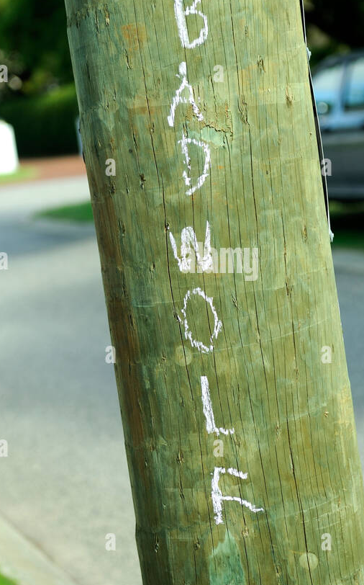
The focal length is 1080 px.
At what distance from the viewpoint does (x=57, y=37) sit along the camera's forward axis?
53.8ft

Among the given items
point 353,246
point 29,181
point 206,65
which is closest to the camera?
point 206,65

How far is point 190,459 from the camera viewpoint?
1.95 m

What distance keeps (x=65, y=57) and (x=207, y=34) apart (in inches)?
600

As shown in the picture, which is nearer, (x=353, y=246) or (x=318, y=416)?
(x=318, y=416)

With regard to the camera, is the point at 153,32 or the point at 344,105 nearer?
the point at 153,32

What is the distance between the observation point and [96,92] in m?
1.93

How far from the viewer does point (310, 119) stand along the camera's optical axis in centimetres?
197

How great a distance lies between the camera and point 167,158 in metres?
1.87

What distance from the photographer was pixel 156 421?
6.48 ft

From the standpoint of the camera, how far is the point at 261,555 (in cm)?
196

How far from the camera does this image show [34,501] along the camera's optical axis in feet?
19.6

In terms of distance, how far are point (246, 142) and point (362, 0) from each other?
1437 cm

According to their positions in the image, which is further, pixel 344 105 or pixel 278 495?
pixel 344 105

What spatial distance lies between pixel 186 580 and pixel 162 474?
0.66 feet

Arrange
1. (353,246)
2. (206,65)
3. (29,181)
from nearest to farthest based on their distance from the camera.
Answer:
(206,65) < (353,246) < (29,181)

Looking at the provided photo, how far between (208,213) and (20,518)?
4.22m

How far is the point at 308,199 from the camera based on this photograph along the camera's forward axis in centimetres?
194

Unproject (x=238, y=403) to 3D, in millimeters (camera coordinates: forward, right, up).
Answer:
(1915, 100, -196)

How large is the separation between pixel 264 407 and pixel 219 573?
1.06 ft

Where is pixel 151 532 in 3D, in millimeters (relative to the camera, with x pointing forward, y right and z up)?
(2045, -57, -452)

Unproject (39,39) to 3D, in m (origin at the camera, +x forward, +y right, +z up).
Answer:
(17.04, -2.23, 3.95)

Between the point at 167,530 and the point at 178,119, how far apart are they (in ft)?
2.46
